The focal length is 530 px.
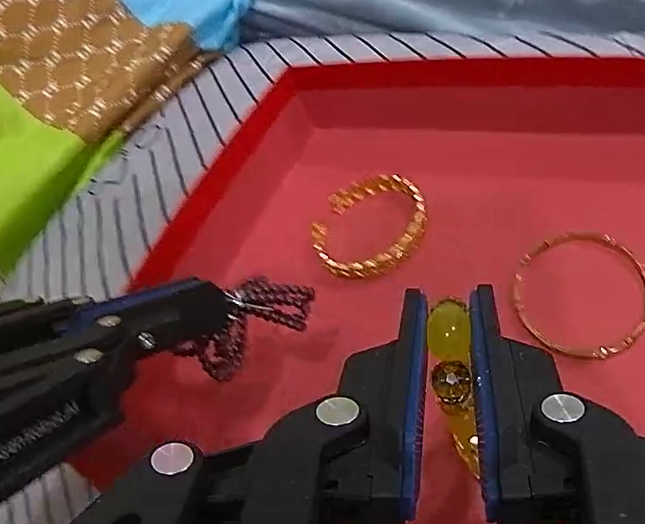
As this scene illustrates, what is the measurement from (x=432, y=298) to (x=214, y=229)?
0.12m

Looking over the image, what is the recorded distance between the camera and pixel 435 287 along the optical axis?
0.23m

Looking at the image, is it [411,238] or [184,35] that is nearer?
[411,238]

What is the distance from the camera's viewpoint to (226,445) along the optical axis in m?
0.22

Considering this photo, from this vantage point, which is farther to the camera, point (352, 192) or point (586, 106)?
point (352, 192)

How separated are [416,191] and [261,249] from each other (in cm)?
8.9

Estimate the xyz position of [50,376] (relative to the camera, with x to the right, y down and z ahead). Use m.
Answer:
(-0.066, 0.029, 0.116)

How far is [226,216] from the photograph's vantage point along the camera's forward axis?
11.06 inches

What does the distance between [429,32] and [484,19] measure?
0.05 meters

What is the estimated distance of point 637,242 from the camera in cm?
19.4

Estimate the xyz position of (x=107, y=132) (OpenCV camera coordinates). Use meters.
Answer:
(-0.192, -0.103, 0.436)

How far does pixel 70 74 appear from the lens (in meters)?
0.45

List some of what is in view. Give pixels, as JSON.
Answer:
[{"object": "thin gold bangle", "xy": [583, 305]}, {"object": "yellow amber bracelet", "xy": [448, 328]}, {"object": "wide gold bangle", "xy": [371, 237]}, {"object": "dark beaded bracelet", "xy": [257, 311]}]

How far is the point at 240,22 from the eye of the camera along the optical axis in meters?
0.51

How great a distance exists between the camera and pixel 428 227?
0.25m

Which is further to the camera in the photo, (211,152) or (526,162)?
(211,152)

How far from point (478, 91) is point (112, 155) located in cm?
32.0

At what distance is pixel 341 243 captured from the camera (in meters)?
0.26
